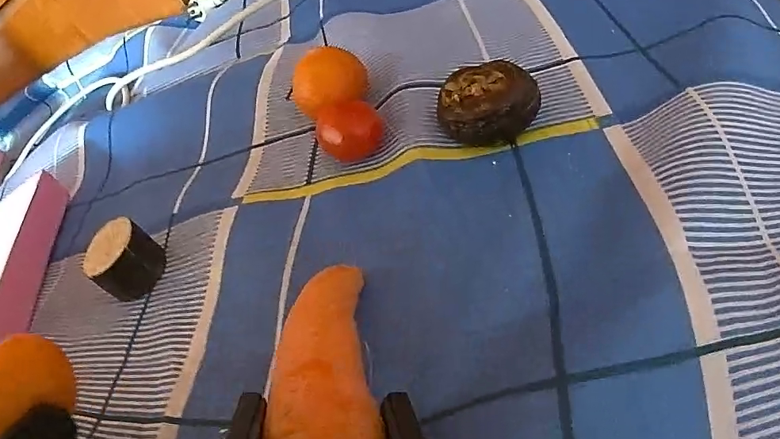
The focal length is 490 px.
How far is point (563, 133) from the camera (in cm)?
17.0
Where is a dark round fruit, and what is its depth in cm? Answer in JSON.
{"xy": [489, 102], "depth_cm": 17.1}
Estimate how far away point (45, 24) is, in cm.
46.2
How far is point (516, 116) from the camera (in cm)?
17.0
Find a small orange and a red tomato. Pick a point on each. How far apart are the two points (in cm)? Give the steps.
Small orange: at (326, 74), depth ~ 21.7 cm
Red tomato: at (348, 128), depth ~ 20.3 cm
Offset across the image ~ 3.3 cm
Depth offset = 21.7 - 20.3 = 1.4 cm
Distance = sqrt(offset across the image**2 + depth offset**2) = sqrt(3.3**2 + 1.4**2) = 3.6 cm
